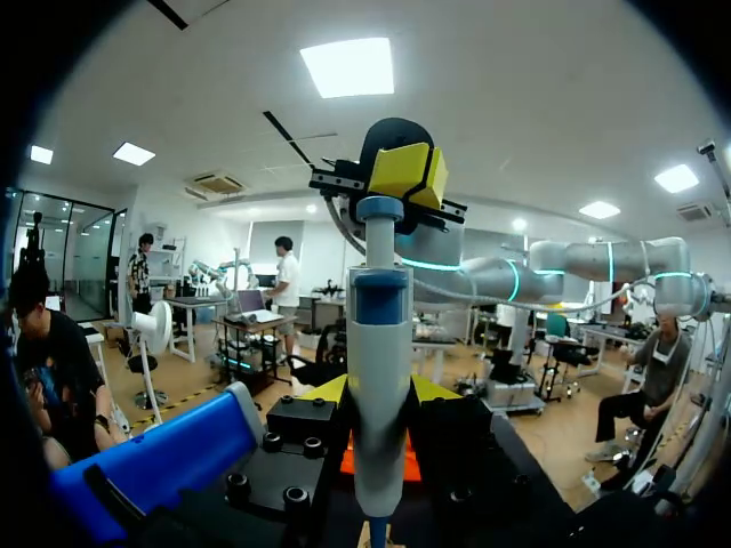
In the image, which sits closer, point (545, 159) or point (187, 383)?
point (187, 383)

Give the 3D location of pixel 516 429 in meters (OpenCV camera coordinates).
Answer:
(1.186, 1.223, 1.535)

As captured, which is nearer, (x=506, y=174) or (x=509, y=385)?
(x=509, y=385)

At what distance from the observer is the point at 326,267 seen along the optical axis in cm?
538.5

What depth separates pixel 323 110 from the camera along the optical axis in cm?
170.3

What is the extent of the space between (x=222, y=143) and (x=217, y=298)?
2027 millimetres

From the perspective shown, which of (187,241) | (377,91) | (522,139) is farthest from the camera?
(187,241)

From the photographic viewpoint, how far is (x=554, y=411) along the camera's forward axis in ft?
5.551

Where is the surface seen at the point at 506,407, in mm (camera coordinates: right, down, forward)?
(1191, 1116, 1796)

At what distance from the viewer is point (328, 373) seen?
1.725m

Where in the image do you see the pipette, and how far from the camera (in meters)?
[377, 378], 0.087 meters

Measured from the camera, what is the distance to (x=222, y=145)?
6.734 ft

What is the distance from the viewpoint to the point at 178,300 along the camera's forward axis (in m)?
2.329

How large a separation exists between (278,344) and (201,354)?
4.061ft

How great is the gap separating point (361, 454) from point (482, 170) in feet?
10.649

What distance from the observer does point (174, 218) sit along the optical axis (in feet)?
11.130

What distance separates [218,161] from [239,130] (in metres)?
0.911

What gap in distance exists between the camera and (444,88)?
1328mm
